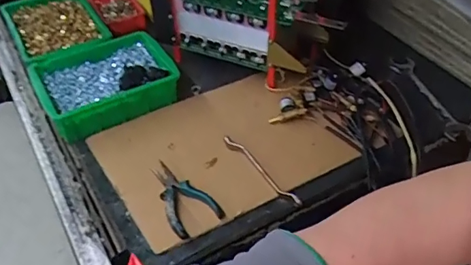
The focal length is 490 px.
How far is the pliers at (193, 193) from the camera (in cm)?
77.3
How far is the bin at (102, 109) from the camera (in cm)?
93.3
